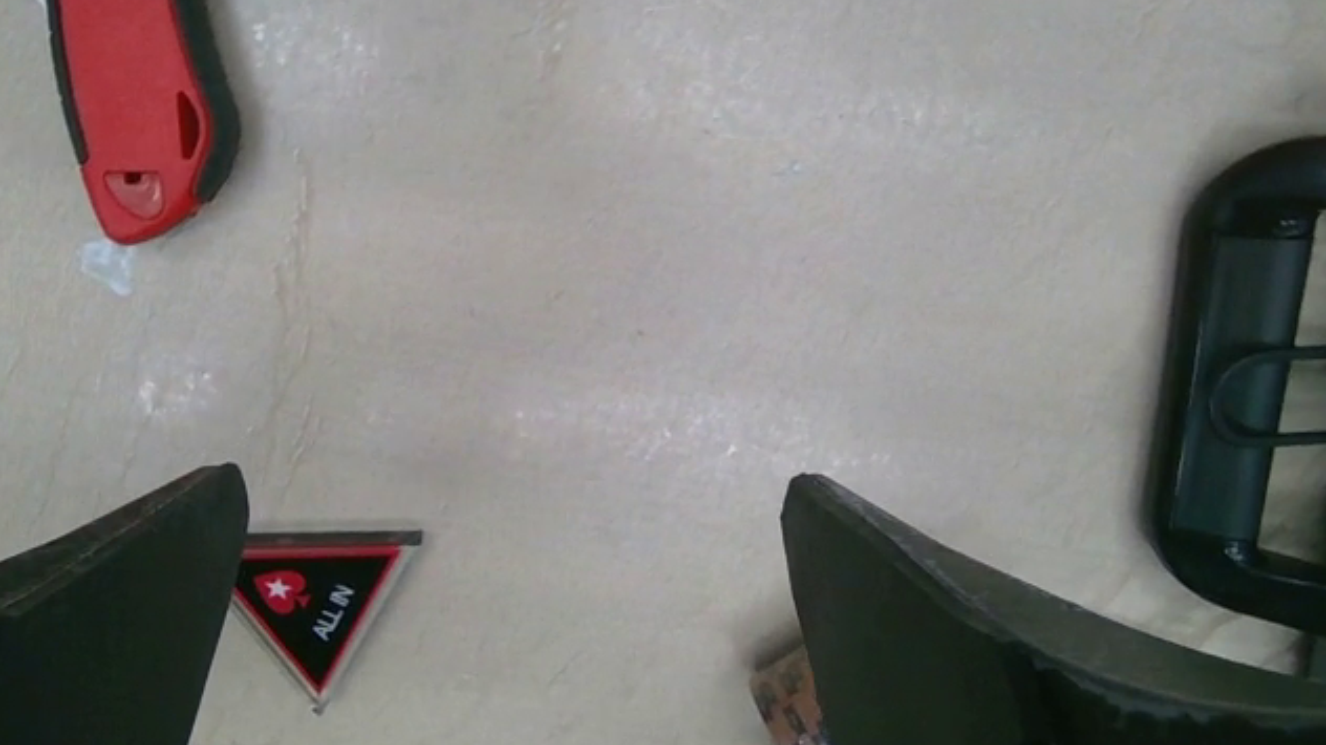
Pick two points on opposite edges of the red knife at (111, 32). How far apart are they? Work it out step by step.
Physical size ≈ 3.8 cm
Edge pixels: (48, 45), (209, 14)
Size in the image = √((209 - 48)² + (45 - 14)²) = 164 px
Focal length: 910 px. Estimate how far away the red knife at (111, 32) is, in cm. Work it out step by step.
Distance = focal length × physical size / size in the image = 910 × 3.8 / 164 = 21.1 cm
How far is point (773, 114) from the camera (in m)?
0.244
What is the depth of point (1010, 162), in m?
0.250
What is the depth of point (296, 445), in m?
0.268
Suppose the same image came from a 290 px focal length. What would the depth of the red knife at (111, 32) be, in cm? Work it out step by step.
Distance = focal length × physical size / size in the image = 290 × 3.8 / 164 = 6.7 cm
